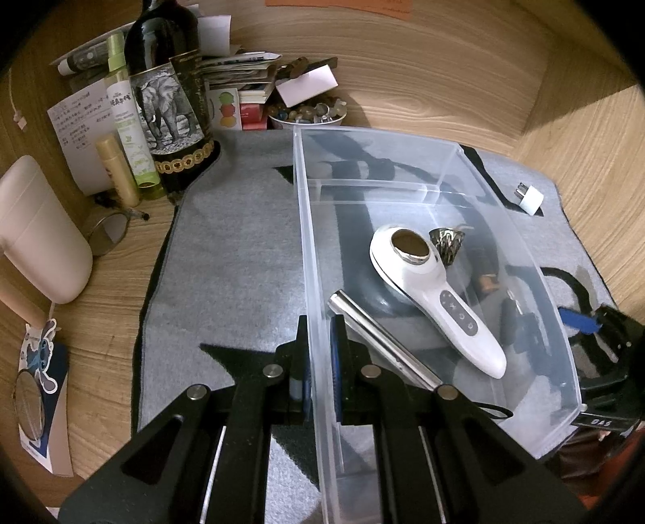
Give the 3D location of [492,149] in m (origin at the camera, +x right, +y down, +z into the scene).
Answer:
(0.369, -0.243, 0.407)

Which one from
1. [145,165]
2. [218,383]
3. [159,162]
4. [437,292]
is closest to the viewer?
[218,383]

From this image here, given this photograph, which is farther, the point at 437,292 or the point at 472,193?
the point at 472,193

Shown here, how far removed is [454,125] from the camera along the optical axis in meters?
0.370

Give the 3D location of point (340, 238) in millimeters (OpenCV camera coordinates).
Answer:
(15, -20, 215)

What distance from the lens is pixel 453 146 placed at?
0.651 feet

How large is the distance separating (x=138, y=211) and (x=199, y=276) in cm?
14.9

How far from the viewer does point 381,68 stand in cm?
29.0

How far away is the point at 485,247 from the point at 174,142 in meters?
0.287

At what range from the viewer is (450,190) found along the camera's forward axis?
220 millimetres

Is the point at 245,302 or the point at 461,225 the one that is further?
the point at 461,225

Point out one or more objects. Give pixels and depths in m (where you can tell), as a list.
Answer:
- small shiny cup [446, 240]: 0.194 m
- beige container [36, 233]
- clear plastic bin [306, 225]
- metal tube [379, 338]: 0.152 m
- dark bottle [169, 92]: 0.137 m

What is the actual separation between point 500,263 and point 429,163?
0.121m

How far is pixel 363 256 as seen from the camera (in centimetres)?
20.7

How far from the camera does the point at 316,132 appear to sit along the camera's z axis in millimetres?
185

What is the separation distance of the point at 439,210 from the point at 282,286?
181 mm

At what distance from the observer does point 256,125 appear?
25.8cm

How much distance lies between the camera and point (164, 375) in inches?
5.39
